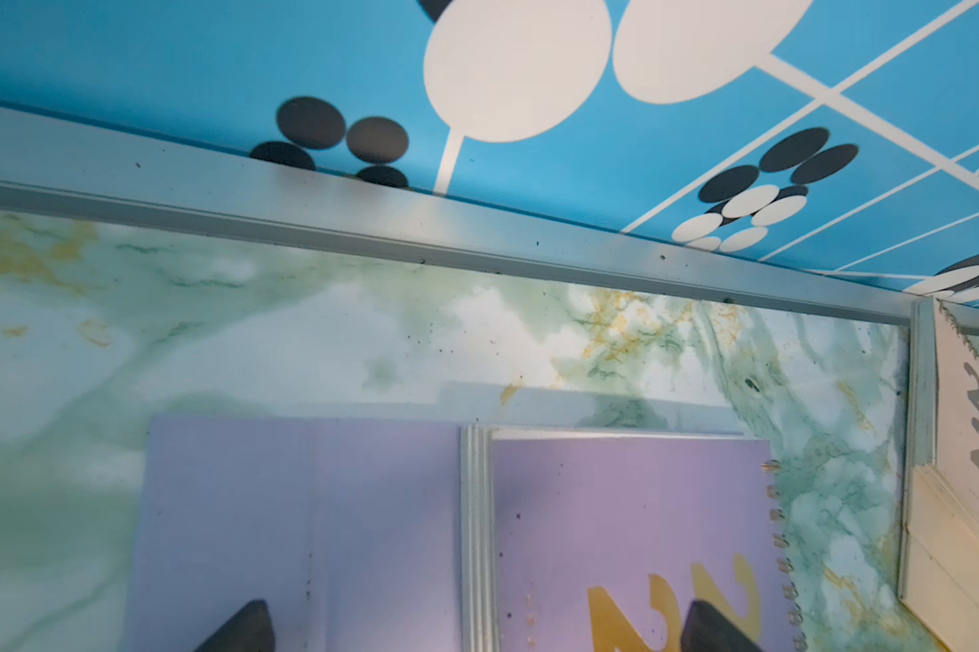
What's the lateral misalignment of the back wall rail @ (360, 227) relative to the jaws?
0.038 metres left
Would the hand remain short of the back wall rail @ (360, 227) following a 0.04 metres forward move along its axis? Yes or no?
yes
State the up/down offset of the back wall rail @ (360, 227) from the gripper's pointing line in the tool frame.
0.060 metres up
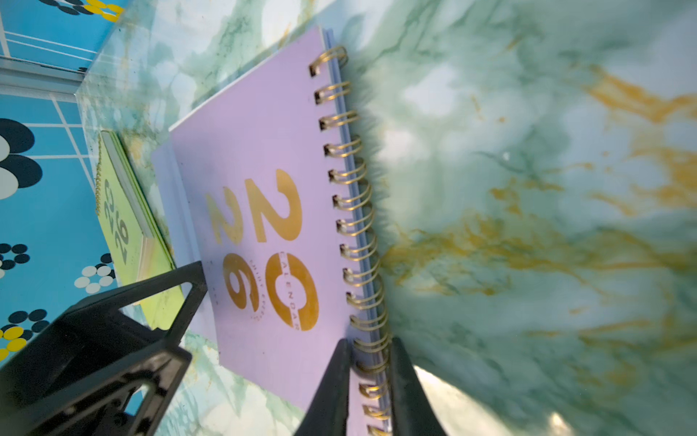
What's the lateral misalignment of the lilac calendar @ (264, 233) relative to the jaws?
0.049 metres left
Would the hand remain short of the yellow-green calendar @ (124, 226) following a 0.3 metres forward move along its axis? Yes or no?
no
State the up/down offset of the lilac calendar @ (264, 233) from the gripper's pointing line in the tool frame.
0.026 metres up
